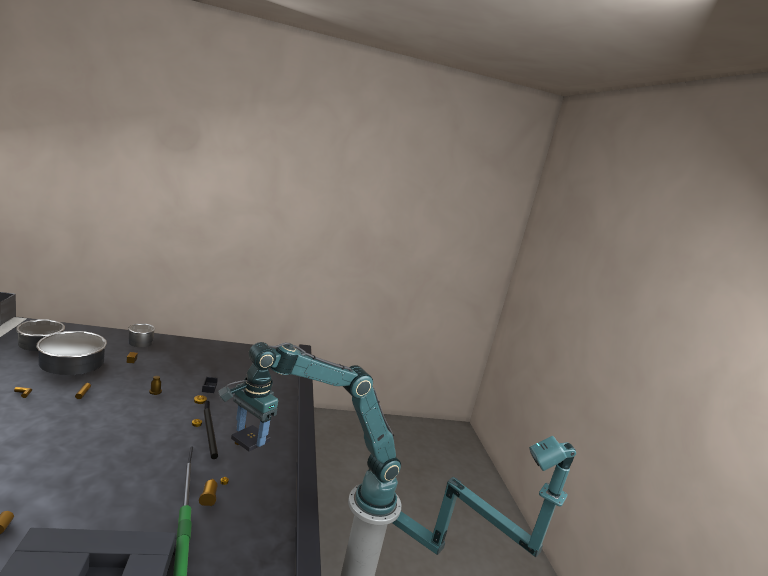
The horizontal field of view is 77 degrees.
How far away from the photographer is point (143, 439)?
1866 mm

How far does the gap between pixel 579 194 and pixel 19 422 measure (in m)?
3.03

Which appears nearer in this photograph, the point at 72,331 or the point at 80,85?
the point at 72,331

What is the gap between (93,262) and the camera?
318.8cm

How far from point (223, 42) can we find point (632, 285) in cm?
269.7

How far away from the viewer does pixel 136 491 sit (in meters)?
1.62

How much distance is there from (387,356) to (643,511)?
2006mm

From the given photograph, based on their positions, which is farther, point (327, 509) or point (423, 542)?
point (327, 509)

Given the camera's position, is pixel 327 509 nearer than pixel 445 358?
Yes

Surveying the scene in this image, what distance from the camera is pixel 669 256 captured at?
2223 mm

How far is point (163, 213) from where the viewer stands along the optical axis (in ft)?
10.38

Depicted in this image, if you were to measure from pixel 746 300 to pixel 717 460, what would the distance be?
61.8cm

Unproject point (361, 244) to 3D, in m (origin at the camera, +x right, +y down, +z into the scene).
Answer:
(-0.160, -0.309, 3.439)

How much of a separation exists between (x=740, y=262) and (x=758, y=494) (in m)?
0.84

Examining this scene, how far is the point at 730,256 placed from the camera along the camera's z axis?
1.92 meters

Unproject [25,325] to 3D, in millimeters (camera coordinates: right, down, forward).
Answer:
(-1738, 182, 2350)

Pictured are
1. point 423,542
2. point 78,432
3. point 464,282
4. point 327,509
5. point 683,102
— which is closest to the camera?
point 423,542

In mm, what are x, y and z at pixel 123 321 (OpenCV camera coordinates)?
(-1795, 231, 3340)

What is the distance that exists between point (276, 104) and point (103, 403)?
6.590 feet

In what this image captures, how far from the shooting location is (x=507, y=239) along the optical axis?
3606 mm

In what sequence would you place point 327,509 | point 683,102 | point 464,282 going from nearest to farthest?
point 683,102
point 327,509
point 464,282

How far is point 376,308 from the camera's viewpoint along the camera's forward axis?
3609mm

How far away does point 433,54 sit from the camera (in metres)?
2.89
